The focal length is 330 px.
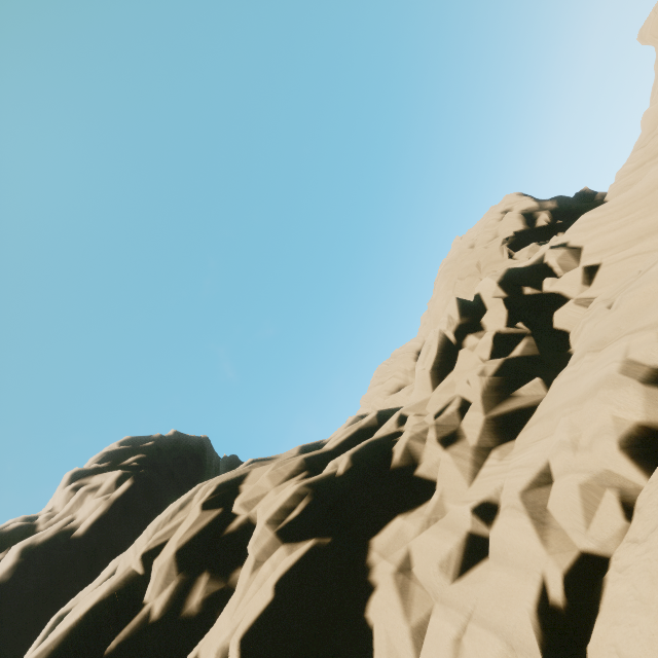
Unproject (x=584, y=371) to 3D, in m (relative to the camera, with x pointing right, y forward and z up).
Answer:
(6.54, 8.42, -1.09)

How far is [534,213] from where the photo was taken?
2194 centimetres

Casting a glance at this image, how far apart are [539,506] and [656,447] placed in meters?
2.44

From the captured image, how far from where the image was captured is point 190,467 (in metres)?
40.3

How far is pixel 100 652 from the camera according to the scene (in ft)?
32.2

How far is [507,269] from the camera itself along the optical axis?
1461 centimetres

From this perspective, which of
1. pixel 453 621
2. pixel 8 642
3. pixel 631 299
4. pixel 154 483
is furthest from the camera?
pixel 154 483

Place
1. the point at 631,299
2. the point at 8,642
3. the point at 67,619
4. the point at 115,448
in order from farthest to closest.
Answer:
the point at 115,448, the point at 8,642, the point at 67,619, the point at 631,299

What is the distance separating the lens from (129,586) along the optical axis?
11.4 m

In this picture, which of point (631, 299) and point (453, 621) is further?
point (631, 299)

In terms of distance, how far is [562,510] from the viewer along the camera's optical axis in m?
6.64

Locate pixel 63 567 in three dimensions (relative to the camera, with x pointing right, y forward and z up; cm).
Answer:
(-1902, 2355, -1703)

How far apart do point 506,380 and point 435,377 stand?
3.35 metres

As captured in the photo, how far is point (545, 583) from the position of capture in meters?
5.87

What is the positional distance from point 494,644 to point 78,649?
39.1 ft

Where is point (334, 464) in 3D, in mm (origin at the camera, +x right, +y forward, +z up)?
(191, 11086, -4556)

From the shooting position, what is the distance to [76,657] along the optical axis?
9.72 m

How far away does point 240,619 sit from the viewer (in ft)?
27.2

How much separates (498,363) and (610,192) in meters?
17.8

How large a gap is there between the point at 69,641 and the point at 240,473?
21.6ft

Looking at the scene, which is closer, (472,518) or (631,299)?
(472,518)

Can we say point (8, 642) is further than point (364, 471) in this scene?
Yes

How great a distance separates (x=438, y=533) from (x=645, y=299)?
25.9 feet
